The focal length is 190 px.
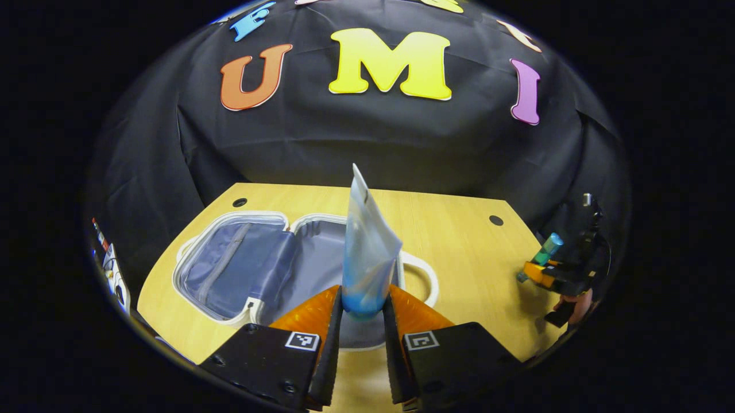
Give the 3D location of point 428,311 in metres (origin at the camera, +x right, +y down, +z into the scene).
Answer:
(0.040, 0.072, 0.093)

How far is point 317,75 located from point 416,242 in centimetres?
58.3

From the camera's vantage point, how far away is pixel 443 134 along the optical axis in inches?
18.20

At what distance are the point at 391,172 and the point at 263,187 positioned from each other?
468 millimetres

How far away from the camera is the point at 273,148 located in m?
0.52

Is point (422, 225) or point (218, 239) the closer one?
point (218, 239)

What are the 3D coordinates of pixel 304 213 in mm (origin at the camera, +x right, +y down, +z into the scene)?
(-171, 10, 496)

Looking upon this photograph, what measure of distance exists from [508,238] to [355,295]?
1.718ft

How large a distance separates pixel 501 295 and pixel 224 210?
2.678 ft

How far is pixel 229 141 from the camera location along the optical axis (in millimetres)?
499

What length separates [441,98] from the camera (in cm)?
39.3

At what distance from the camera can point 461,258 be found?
363 millimetres

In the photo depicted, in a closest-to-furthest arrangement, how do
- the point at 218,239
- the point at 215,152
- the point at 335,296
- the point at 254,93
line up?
the point at 335,296 < the point at 218,239 < the point at 254,93 < the point at 215,152

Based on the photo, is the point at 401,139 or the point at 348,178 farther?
the point at 348,178

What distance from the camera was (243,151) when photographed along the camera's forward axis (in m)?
0.53

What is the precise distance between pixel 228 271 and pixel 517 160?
0.90 meters

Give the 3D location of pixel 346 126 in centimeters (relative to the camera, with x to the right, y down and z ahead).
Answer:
(-5.2, -27.1, 47.3)

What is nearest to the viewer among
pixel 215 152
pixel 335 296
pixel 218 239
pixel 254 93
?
pixel 335 296

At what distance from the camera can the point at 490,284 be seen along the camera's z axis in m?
0.29

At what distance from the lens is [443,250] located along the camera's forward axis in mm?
386

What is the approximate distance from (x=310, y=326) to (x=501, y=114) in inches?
27.19

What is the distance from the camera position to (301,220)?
0.36m

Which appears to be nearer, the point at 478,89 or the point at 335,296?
the point at 335,296
